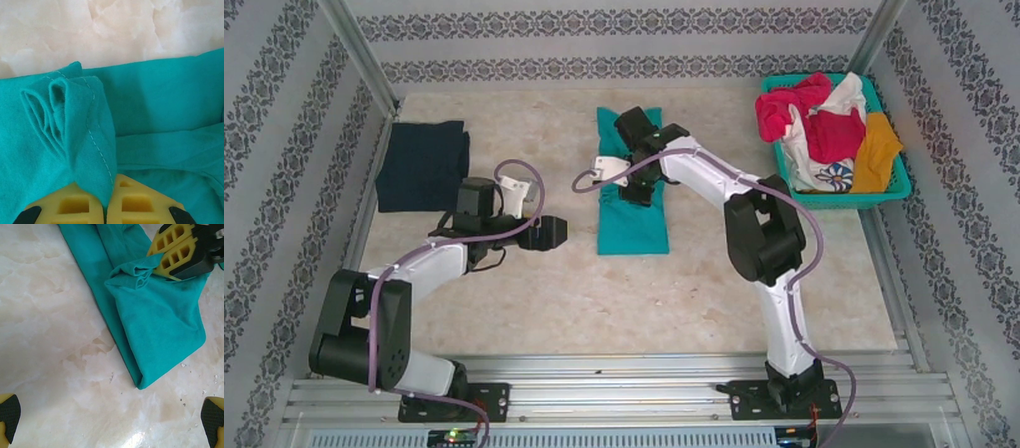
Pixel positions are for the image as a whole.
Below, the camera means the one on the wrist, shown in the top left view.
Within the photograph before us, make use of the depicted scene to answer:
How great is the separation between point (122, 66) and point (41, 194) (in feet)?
0.315

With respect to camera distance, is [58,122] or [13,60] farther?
[13,60]

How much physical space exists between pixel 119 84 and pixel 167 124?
0.151ft

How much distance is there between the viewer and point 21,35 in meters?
0.120

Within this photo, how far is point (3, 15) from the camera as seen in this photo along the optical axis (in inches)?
4.59

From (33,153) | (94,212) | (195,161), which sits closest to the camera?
(94,212)

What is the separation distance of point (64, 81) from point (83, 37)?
0.074 meters

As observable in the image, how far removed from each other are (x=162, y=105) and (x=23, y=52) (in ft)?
0.330

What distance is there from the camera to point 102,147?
75 millimetres

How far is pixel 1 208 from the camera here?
0.112 m

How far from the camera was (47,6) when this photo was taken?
121 millimetres

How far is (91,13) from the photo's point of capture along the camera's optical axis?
0.128 meters

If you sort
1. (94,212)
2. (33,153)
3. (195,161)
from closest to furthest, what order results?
1. (94,212)
2. (33,153)
3. (195,161)

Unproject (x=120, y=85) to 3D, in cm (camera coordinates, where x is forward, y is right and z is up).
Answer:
(13.3, 0.6, 1.8)

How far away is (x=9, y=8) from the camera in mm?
117

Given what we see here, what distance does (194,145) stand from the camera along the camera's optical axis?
13.7 cm

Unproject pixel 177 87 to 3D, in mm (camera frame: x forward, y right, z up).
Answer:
(141, 47, 17)

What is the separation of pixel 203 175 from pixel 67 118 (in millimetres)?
119

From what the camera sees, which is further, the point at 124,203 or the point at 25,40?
the point at 25,40

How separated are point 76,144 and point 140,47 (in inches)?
3.76

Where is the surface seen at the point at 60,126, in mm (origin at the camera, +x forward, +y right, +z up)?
(69, -19, -5)

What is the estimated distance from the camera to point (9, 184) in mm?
112

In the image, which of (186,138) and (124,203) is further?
(186,138)
